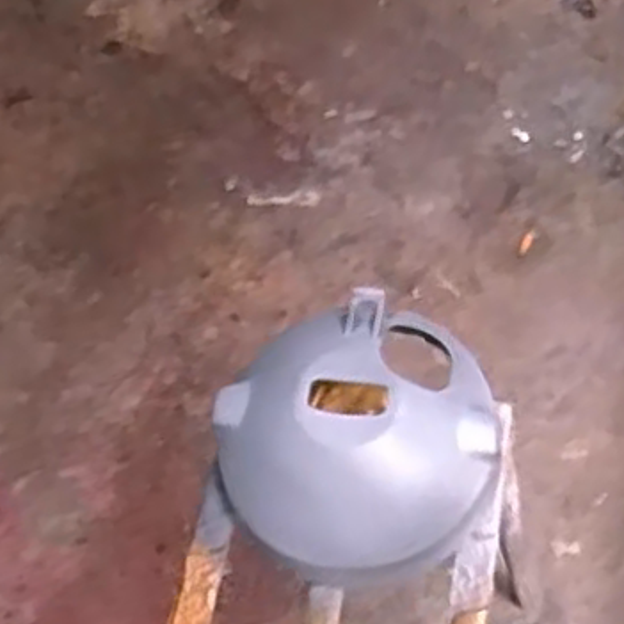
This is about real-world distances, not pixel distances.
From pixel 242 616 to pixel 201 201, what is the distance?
54.4 centimetres

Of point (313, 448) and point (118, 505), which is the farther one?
point (118, 505)

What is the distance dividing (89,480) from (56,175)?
440 mm

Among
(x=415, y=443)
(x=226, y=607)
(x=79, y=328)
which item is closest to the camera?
(x=415, y=443)

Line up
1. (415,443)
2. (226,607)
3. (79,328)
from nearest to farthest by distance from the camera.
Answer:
(415,443), (226,607), (79,328)

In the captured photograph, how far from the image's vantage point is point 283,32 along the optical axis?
162.3 cm

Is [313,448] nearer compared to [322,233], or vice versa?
[313,448]

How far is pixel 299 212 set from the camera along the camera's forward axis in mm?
1504

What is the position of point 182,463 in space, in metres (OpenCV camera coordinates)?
(-0.157, 0.184, 1.397)

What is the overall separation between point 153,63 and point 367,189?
375mm

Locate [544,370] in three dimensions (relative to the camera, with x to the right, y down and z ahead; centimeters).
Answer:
(29.8, 7.5, 139.1)

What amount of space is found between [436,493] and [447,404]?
2.23 inches

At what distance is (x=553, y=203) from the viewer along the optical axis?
4.849ft

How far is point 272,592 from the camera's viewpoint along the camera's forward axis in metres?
1.289

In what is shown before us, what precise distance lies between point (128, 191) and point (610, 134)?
2.234 feet

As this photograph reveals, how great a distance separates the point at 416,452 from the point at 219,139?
935 mm

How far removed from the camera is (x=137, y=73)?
5.274ft

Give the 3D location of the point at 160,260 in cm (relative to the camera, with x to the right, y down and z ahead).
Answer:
(-19.9, -7.0, 149.2)

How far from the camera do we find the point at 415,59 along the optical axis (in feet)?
5.223

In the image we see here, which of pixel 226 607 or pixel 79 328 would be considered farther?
pixel 79 328

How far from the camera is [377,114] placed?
5.119ft

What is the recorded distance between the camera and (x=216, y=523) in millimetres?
779

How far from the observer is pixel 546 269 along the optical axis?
1.450 m
